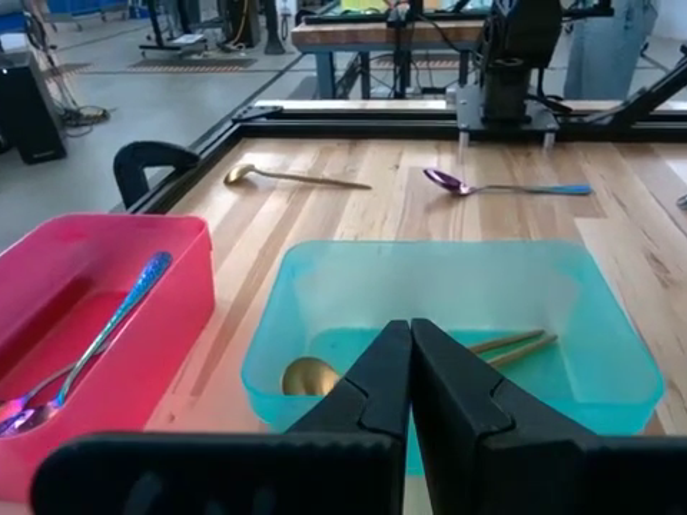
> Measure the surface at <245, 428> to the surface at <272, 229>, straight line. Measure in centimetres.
I'd say 22.6 cm.
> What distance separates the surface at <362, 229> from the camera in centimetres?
The depth is 44.4 cm.
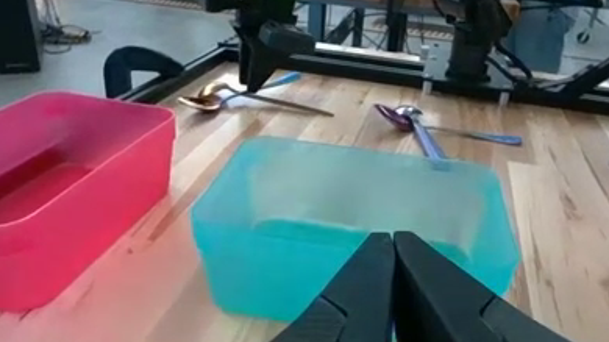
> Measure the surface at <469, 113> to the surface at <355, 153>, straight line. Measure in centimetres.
I'd say 31.4 cm.
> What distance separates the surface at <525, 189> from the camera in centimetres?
The depth is 46.9 cm.
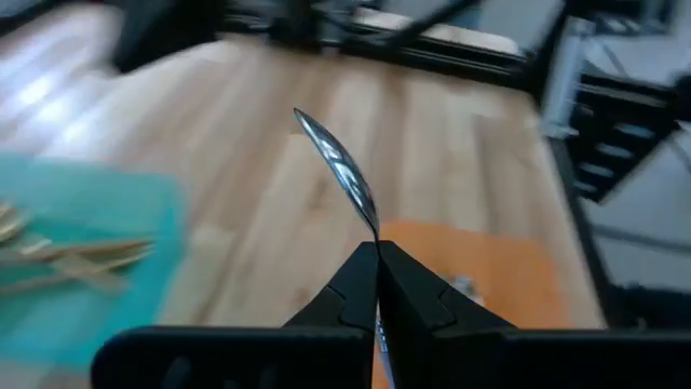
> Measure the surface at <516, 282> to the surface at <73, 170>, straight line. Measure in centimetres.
I'd say 38.5 cm.
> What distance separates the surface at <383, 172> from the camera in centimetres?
The depth is 38.6 cm.
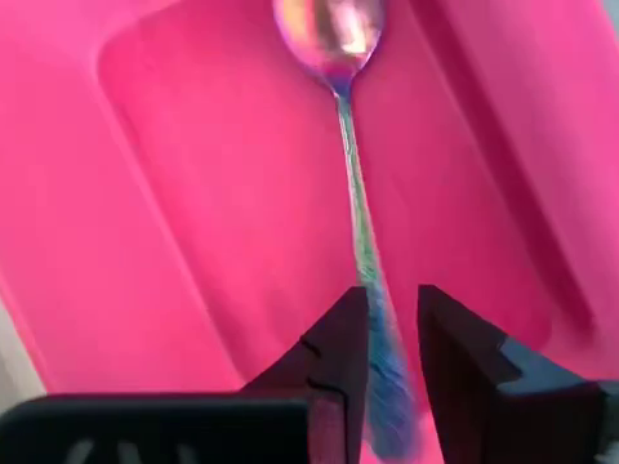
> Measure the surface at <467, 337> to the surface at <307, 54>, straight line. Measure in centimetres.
I'd say 10.1 cm.
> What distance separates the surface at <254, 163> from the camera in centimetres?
The depth is 14.6 cm.
